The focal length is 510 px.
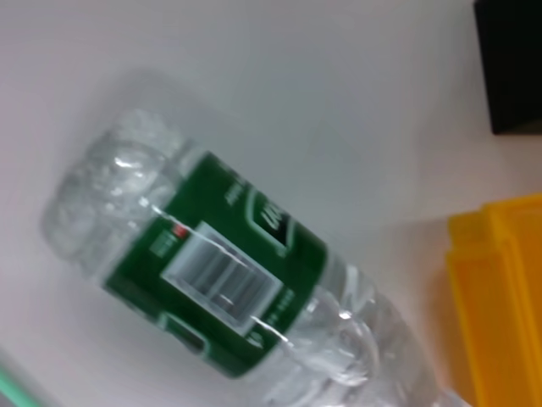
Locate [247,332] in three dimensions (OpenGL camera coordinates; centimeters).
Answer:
(-1.0, -4.2, -16.9)

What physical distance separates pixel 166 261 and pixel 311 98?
0.112 meters

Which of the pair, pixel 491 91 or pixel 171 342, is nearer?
pixel 171 342

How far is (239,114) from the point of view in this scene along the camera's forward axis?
0.740 feet

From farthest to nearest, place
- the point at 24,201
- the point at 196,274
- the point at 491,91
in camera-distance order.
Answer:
the point at 491,91 → the point at 24,201 → the point at 196,274

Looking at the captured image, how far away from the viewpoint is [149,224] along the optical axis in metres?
0.163

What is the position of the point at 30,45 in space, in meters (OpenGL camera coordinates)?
(-0.097, 0.063, -0.204)

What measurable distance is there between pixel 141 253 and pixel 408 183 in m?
0.137

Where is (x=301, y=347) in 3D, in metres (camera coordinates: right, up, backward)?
(0.008, -0.048, -0.175)

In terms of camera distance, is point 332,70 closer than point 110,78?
No

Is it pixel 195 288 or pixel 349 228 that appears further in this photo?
pixel 349 228

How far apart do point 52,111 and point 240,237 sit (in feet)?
0.317

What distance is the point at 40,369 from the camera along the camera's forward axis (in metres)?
0.191

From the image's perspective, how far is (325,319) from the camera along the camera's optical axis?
176mm

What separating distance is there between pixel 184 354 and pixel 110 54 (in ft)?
0.411

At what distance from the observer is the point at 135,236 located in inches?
6.41

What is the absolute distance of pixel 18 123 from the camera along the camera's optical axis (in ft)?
0.653

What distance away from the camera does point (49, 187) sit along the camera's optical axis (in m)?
0.199

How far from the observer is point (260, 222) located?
0.173 metres

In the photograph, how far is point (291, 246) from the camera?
6.91 inches

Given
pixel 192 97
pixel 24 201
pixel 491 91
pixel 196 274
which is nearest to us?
pixel 196 274

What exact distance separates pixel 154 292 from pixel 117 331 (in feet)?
0.153
